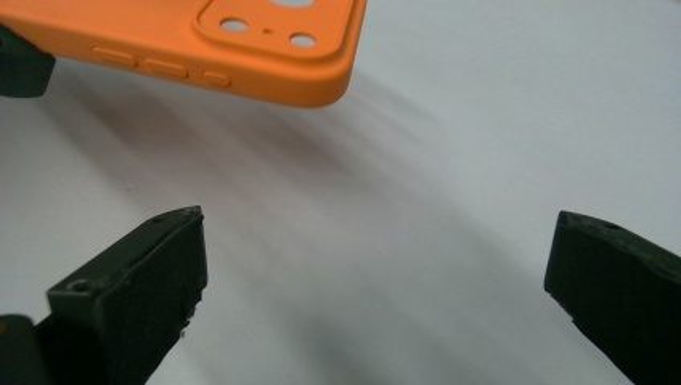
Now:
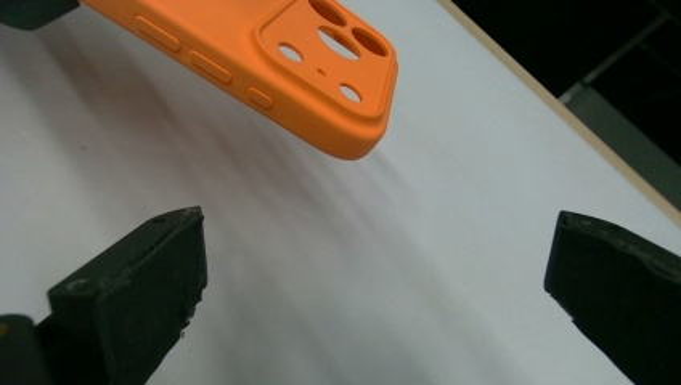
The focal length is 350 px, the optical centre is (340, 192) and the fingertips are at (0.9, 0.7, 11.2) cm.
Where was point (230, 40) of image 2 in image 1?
[174, 37]
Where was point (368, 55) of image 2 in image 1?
out of view
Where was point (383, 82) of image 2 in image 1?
[342, 15]
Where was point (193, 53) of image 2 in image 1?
[148, 62]
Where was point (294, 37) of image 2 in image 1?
[238, 9]
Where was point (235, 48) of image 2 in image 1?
[179, 43]
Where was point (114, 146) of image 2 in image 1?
[155, 172]
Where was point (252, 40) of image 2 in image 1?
[193, 29]
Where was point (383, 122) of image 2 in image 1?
[346, 56]
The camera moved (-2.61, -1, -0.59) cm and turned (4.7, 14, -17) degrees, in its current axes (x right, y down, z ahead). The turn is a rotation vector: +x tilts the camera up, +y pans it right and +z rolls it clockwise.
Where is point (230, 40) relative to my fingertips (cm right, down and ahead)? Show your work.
Match in image 1: (174, 37)
Lens distortion: small
Corrected for the turn = (174, 37) rotated by (-4.7, -14, 17) degrees = (123, -8)
Parallax in x = 123 - 230 = -107 px
Pixels from centre = 123 - 340 = -217 px
Depth = (focal length * move right - pixels from centre * move ahead) / parallax = (350 * (-2.61) - (-217) * (-0.59)) / (-107) = (-913.5 - 128.03) / (-107) = -1041.53 / (-107) = 9.7 cm
Right of the camera = (x - centre x) * depth / focal length = (230 - 340) * 9.7 / 350 = -3.0 cm
Down from the camera = (y - centre y) * depth / focal length = (40 - 192) * 9.7 / 350 = -4.2 cm
Offset = (right, down, depth) - fingertips = (-3.0, -4.2, 9.7) - (0.9, 0.7, 11.2) = (-3.9, -4.9, -1.5) cm
If I closed now, would that point be between the fingertips? no
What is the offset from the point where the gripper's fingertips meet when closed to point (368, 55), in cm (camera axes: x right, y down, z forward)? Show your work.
Match in image 1: out of view, so can't triangulate
Estimated depth: about 12.3 cm
Right of the camera = (x - centre x) * depth / focal length = (368 - 340) * 12.3 / 350 = 1.0 cm
Down from the camera = (y - centre y) * depth / focal length = (55 - 192) * 12.3 / 350 = -4.8 cm
Offset = (right, down, depth) - fingertips = (1.0, -4.8, 12.3) - (0.9, 0.7, 11.2) = (0.1, -5.5, 1.1) cm
If I closed now, would that point be between the fingertips? no
